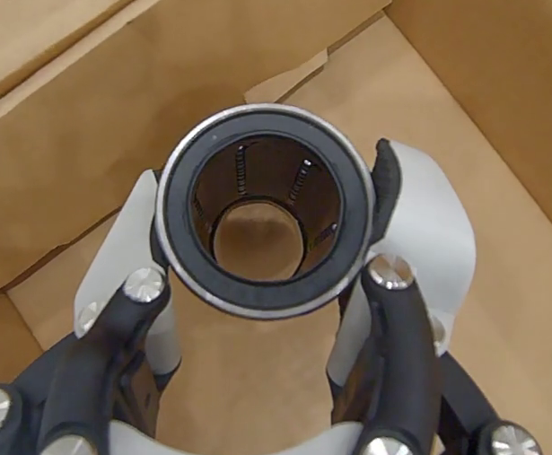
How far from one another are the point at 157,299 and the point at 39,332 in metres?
0.123

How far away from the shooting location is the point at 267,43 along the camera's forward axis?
145 millimetres

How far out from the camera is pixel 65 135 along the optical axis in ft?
0.420

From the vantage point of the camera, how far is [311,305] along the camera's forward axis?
96 millimetres

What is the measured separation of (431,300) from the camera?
9.3 cm

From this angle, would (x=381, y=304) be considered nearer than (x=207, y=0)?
Yes

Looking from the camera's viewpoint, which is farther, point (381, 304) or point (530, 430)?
point (530, 430)

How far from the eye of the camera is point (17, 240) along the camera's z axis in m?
0.154

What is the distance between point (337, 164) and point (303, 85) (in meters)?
0.087

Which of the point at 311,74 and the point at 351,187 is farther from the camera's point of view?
the point at 311,74

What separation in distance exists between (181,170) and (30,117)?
0.054 m

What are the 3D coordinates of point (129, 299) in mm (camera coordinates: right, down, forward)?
(-30, 14, 86)

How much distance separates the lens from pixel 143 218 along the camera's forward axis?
103 mm

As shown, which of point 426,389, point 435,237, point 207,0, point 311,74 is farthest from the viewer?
point 311,74

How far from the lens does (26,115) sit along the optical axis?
0.372 feet

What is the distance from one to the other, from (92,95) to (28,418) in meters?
0.087

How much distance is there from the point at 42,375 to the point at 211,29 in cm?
10.3

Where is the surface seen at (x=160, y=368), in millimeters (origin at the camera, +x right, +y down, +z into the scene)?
(-26, 30, 96)

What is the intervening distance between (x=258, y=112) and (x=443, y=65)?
10.2 centimetres

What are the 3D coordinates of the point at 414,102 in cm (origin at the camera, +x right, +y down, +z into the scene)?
(5.6, -5.1, 17.4)

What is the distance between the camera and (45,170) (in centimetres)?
13.4

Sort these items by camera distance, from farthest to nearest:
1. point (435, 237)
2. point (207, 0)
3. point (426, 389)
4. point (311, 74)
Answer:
point (311, 74), point (207, 0), point (435, 237), point (426, 389)

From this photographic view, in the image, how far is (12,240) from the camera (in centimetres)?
15.3
